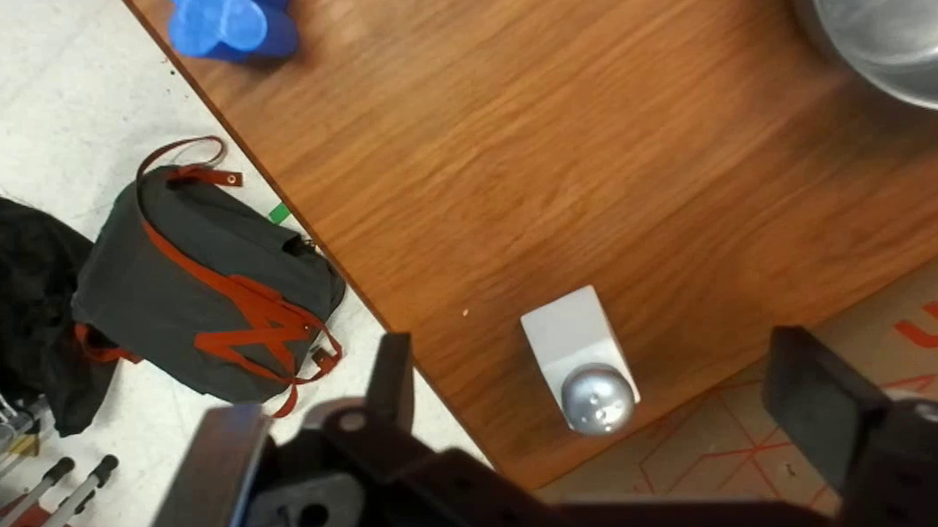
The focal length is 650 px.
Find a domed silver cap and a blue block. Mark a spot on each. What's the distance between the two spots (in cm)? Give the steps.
Domed silver cap: pixel (598, 399), depth ≈ 23.9 cm
Blue block: pixel (232, 8), depth ≈ 22.6 cm
Difference in the image plane ≈ 19.0 cm
Depth difference = 23.9 - 22.6 = 1.3 cm
Straight-line distance = √(difference in the image plane² + depth difference²) = √(19.0² + 1.3²) = 19.0 cm
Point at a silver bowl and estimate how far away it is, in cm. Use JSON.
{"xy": [901, 44], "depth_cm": 26.0}
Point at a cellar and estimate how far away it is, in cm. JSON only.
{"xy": [577, 336], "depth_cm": 26.9}
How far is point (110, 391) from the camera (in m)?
1.081
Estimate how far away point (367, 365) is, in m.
1.079
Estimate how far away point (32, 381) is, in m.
1.000
